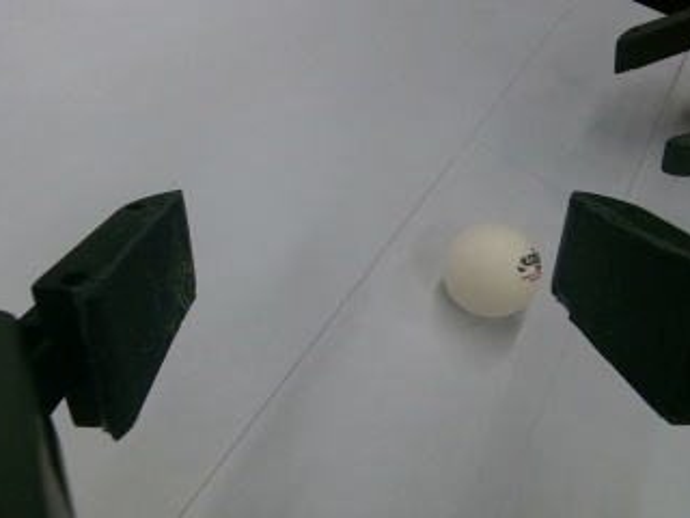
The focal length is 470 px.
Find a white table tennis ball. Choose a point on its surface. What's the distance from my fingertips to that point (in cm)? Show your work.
Where the fingertips would meet: at (365, 239), depth: about 10.8 cm
White table tennis ball: at (492, 268), depth: about 18.2 cm
Ahead = object depth - fingertip depth = 18.2 - 10.8 = 7.4 cm
Right of the fingertips: about 5.3 cm
Down from the fingertips: about 0.8 cm
Distance = sqrt(ahead^2 + right^2 + down^2) = sqrt(7.4^2 + 5.3^2 + 0.8^2) = 9.1 cm
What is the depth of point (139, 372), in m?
0.081
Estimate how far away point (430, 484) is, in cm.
16.9
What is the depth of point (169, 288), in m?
0.092
